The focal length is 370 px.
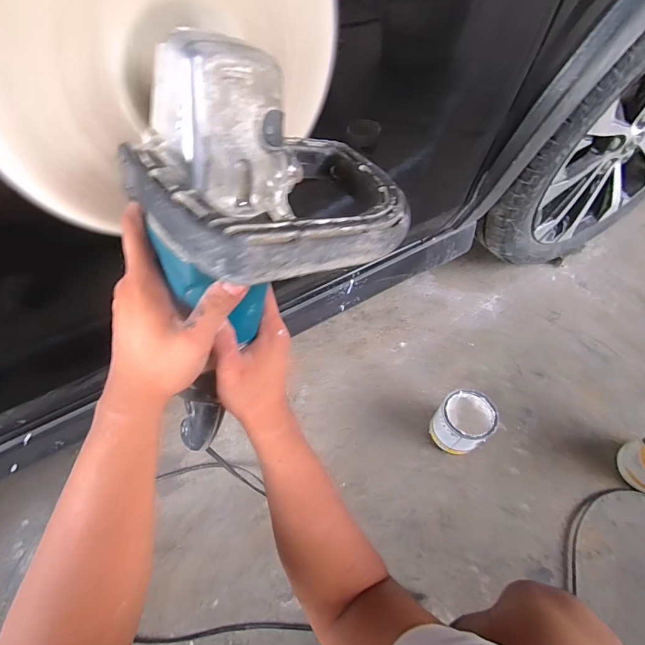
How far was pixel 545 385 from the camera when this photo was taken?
2.767 feet

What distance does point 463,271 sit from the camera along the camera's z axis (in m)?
1.01

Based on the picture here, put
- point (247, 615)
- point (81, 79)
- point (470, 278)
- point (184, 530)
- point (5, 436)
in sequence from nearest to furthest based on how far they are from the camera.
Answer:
point (81, 79), point (5, 436), point (247, 615), point (184, 530), point (470, 278)

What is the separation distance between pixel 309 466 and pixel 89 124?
31.8 cm

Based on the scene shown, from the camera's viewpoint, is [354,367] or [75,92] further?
[354,367]

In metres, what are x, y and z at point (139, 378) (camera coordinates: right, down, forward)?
(-0.129, 0.040, 0.246)

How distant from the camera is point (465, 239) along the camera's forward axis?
0.75 metres

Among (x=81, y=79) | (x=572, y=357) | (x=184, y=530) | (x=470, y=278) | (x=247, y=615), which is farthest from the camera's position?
(x=470, y=278)

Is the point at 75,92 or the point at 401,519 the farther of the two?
the point at 401,519

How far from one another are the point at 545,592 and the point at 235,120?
0.44 meters

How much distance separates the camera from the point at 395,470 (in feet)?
2.46

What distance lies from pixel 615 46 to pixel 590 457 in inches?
27.44

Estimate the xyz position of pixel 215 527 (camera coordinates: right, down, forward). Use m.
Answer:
(-0.218, 0.419, 0.709)

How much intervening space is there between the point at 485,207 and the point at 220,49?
587 mm

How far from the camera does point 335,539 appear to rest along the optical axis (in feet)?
1.13

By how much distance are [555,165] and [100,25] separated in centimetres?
72.3

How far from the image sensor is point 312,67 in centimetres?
31.2

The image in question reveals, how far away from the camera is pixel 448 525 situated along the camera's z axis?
0.69m

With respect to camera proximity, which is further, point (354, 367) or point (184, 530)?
point (354, 367)

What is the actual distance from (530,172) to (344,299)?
39.1 cm

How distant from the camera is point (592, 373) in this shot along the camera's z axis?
86.3cm

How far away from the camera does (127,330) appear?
0.25 m

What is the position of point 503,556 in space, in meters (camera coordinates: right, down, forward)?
(0.331, 0.434, 0.673)
